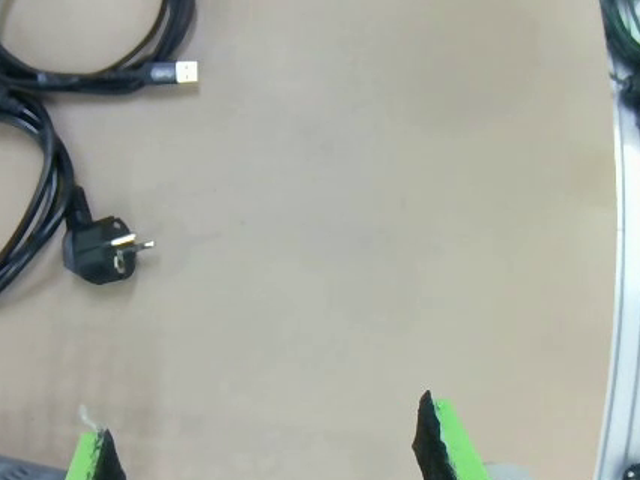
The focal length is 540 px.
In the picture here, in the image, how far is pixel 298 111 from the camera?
339 millimetres

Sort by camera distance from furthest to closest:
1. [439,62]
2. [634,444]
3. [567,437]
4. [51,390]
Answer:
[634,444]
[439,62]
[567,437]
[51,390]

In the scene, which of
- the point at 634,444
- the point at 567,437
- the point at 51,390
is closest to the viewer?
the point at 51,390

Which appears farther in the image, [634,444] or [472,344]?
[634,444]

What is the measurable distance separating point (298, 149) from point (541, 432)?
0.239m

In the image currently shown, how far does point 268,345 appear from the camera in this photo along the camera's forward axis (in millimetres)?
314

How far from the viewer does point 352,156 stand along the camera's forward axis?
33.7 centimetres

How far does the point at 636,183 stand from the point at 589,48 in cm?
20.8

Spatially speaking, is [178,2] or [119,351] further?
[178,2]

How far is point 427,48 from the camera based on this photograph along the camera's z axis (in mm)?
355

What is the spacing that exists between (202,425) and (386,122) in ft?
0.720

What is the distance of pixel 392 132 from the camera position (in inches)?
13.46

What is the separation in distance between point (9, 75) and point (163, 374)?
22.5cm

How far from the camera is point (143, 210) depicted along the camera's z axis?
1.053 feet

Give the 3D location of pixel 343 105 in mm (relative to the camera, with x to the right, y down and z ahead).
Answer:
(15, -86, 342)

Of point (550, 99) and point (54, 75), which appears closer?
point (54, 75)

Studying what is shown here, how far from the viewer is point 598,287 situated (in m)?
0.338

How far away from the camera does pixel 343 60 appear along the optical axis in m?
0.348

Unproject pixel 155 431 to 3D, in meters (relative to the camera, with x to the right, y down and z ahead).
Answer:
(-0.097, 0.113, 0.300)

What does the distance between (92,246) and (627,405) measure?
500mm

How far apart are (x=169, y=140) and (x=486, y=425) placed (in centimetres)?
26.6

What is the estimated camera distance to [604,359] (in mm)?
330

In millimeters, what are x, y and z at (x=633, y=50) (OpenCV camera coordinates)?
(351, -219, 518)
